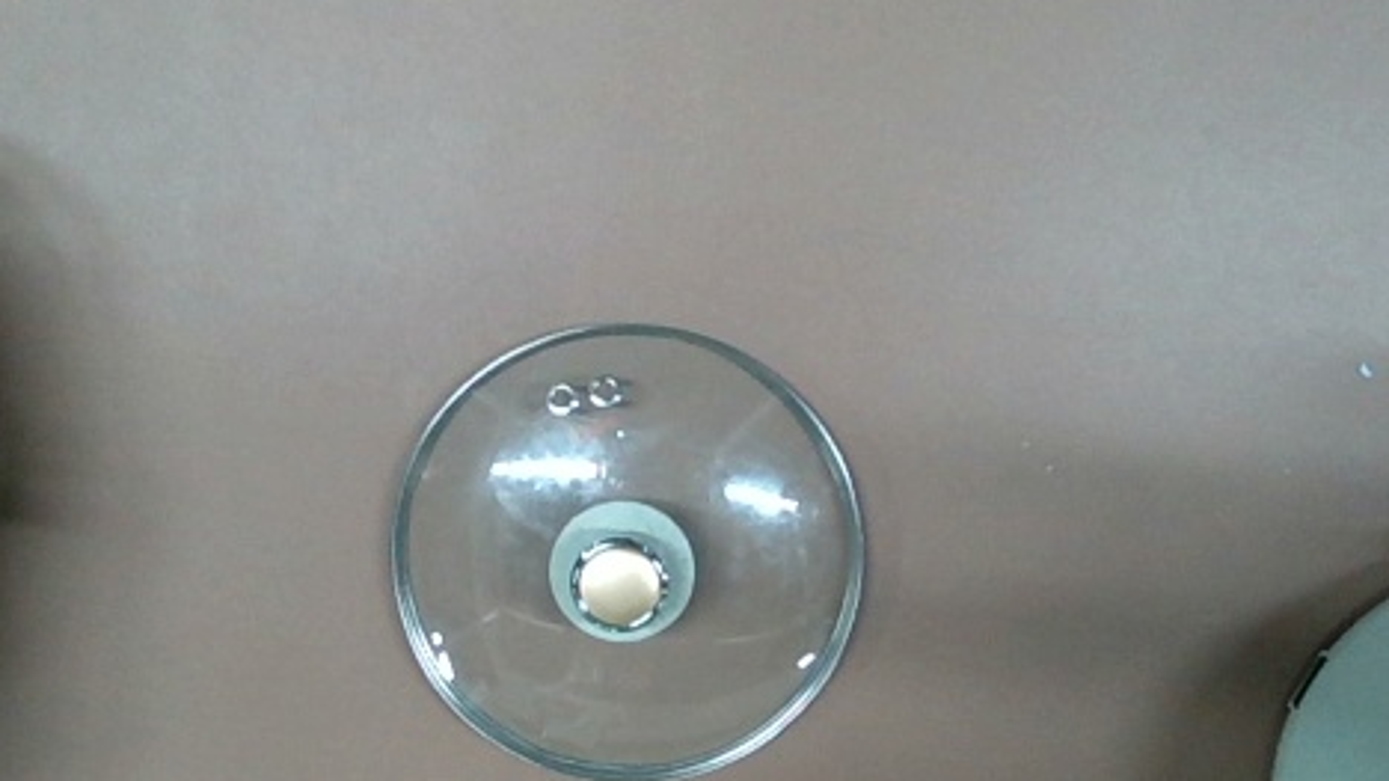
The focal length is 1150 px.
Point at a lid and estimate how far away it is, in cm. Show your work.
Pixel: (630, 536)
Opposite edges: (393, 552), (862, 552)
Span in the image = 862 - 393 = 469 px
True span ≈ 24.2 cm
Distance = focal length × true span / span in the image = 1150 × 24.2 / 469 = 59.3 cm
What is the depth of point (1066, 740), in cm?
60.3
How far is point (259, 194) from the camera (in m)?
0.572
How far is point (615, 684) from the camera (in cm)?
60.5
